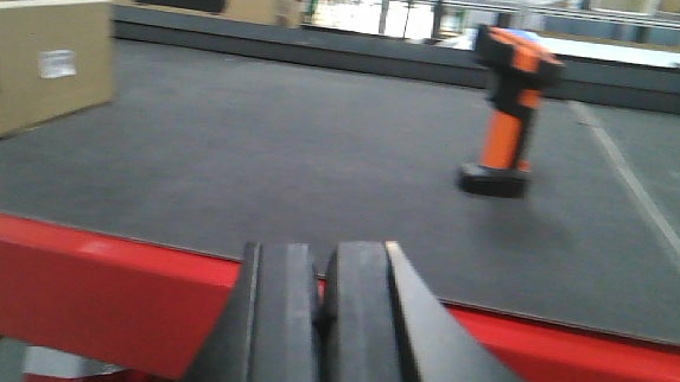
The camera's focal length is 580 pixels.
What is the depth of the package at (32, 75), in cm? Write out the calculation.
Real size ≈ 14.7 cm
Edges: (29, 1), (35, 124)
Apparent size = √((35 − 29)² + (124 − 1)²) = 123 px
Distance = focal length × real size ÷ apparent size = 580 × 14.7 ÷ 123 = 69.3 cm
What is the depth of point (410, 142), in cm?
83.7
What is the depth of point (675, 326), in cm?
43.2
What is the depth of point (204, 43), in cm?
170.4
